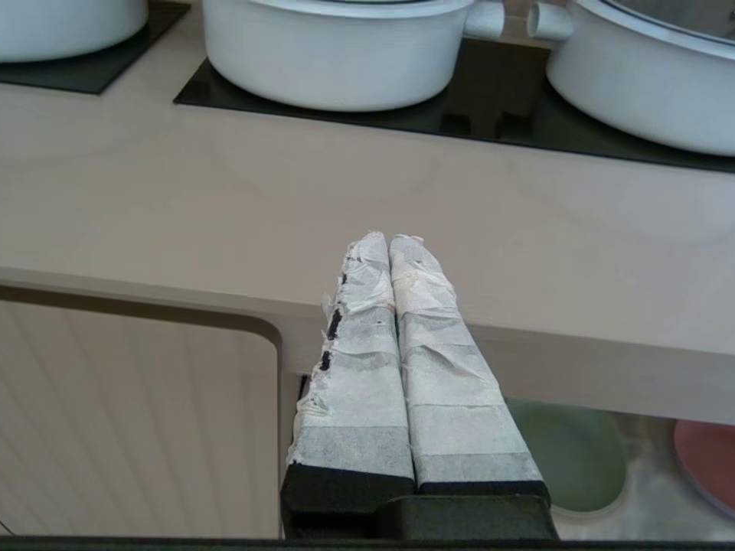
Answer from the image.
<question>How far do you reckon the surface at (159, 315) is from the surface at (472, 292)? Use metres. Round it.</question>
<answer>approximately 0.23 m</answer>
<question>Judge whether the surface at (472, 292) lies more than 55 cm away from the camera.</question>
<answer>no</answer>
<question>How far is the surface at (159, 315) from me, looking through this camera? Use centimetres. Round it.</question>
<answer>approximately 35 cm</answer>
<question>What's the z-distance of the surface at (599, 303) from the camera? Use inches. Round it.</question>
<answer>approximately 15 in</answer>
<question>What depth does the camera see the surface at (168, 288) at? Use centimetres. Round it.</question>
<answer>approximately 33 cm</answer>
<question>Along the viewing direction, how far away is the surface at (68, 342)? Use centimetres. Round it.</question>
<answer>approximately 37 cm</answer>
